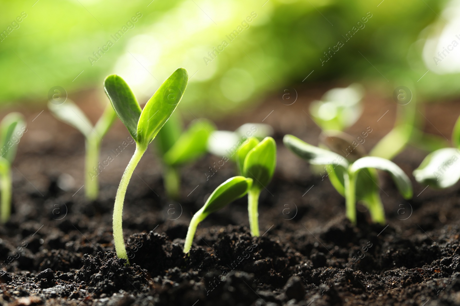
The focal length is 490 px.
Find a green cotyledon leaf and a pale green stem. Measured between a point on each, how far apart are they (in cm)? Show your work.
Green cotyledon leaf: pixel (161, 106), depth ≈ 17.9 cm
Pale green stem: pixel (121, 201), depth ≈ 18.3 cm
Offset in the image plane ≈ 3.8 cm
Depth offset = 18.3 − 17.9 = 0.4 cm
Total distance = √(offset in the image plane² + depth offset²) = √(3.8² + 0.4²) = 3.8 cm
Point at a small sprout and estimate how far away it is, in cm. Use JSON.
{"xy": [140, 130], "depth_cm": 17.8}
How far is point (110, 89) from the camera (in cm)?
18.3
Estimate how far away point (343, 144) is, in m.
0.23
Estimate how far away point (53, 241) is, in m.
0.22
